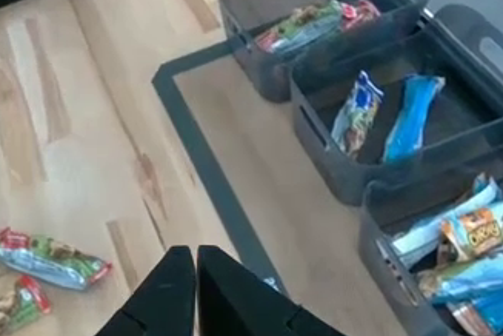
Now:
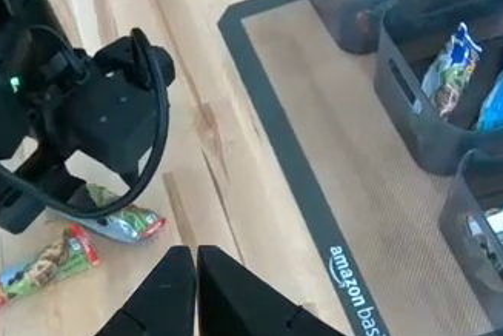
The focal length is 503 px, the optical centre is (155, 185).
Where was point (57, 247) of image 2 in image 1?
[9, 299]
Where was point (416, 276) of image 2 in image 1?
[341, 299]
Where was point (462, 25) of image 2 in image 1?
[362, 73]
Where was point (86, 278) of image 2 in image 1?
[39, 326]
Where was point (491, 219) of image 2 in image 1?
[398, 242]
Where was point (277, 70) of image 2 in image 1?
[208, 120]
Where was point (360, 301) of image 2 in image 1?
hidden
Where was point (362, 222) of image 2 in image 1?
[290, 254]
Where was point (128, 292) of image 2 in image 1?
out of view
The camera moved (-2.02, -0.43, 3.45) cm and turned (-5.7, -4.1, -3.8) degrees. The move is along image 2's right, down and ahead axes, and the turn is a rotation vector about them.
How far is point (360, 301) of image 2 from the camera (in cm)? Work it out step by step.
In image 1: hidden, so can't triangulate
Depth ~ 39.3 cm
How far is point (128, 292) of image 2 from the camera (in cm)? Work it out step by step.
In image 1: out of view, so can't triangulate
Depth ~ 43.2 cm
